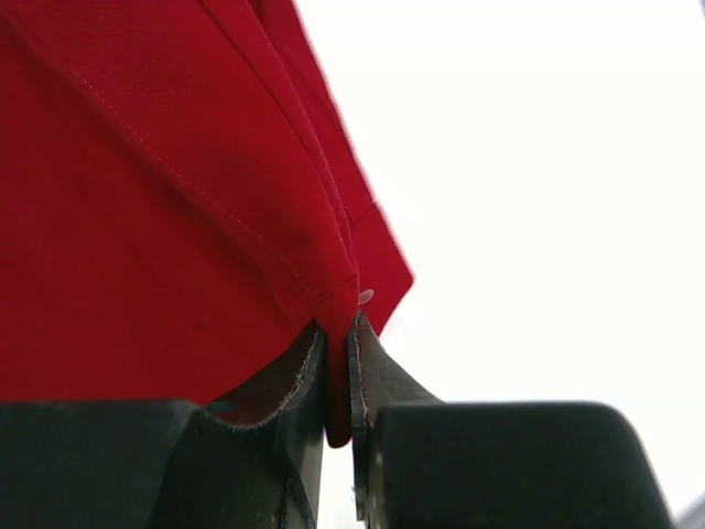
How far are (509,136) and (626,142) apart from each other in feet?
0.319

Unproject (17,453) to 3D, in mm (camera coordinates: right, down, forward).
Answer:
(-25, 14, 32)

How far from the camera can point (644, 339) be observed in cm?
32.4

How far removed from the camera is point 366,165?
0.261 metres

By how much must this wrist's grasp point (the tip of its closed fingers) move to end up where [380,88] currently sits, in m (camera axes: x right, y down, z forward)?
(0.021, -0.127, 0.113)

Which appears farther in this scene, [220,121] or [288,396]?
[220,121]

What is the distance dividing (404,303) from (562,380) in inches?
5.26

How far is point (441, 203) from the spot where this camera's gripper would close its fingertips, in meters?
0.153

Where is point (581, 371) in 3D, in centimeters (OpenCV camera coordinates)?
(16.3, 7.5, 31.0)

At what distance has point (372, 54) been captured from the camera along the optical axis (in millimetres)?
259

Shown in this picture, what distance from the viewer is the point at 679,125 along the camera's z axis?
0.323 m

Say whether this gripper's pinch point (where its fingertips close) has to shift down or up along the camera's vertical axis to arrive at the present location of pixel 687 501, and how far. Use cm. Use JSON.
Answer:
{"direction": "down", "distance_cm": 16.6}

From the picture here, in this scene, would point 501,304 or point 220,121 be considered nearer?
point 220,121

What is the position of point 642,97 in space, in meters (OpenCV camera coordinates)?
(0.210, -0.124, 0.313)

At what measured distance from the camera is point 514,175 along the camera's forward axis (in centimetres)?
28.9

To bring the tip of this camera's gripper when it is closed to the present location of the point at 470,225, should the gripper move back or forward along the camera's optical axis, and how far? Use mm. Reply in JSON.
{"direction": "forward", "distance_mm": 134}

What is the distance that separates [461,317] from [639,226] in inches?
6.23

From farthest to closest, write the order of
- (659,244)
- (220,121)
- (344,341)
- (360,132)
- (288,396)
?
(659,244) > (360,132) > (220,121) > (344,341) > (288,396)

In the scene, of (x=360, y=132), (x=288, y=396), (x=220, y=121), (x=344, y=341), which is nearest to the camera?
(x=288, y=396)

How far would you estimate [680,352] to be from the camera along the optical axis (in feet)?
1.095

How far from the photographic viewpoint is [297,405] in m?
0.075

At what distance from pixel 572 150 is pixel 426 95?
11.3 cm

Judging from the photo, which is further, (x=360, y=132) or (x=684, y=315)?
(x=684, y=315)

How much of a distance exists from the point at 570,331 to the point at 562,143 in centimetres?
13.1

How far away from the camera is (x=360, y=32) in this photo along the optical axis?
0.842 feet

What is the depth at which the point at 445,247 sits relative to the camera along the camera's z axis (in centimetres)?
27.8

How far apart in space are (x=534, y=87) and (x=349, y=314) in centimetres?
23.8
